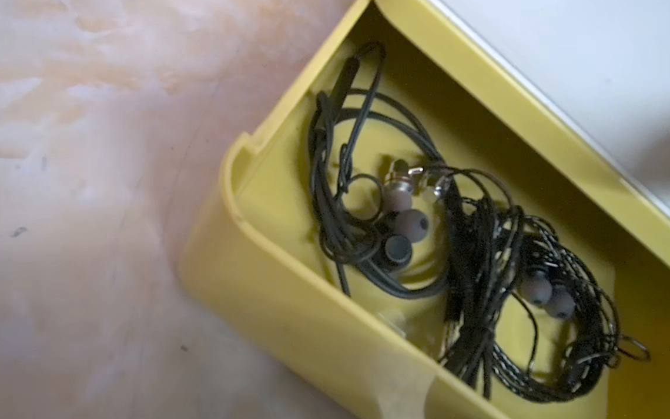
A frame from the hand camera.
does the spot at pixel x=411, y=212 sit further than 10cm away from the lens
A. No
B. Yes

B. Yes

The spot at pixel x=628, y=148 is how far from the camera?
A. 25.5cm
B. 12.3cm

B. 12.3cm

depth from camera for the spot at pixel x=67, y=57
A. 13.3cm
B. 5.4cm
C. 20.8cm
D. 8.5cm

A. 13.3cm

